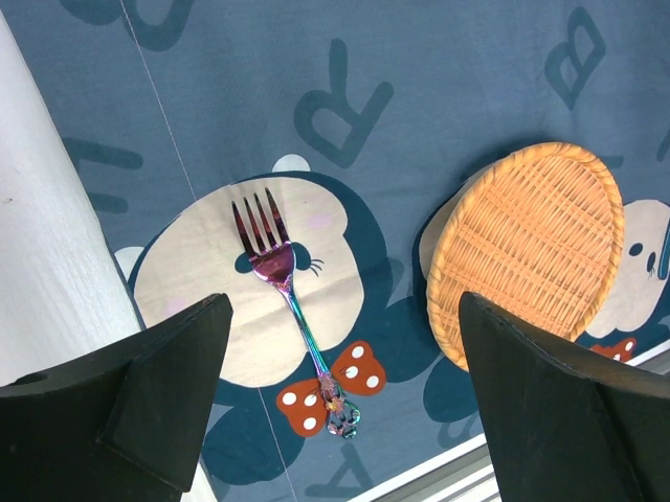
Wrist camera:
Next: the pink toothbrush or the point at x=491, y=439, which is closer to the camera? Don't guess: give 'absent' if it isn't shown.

absent

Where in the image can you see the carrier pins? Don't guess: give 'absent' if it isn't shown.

absent

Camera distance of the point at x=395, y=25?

22.9 cm

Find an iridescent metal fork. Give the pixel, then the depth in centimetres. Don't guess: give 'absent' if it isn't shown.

x=283, y=274, 24.8 cm

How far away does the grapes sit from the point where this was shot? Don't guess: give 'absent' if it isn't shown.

absent

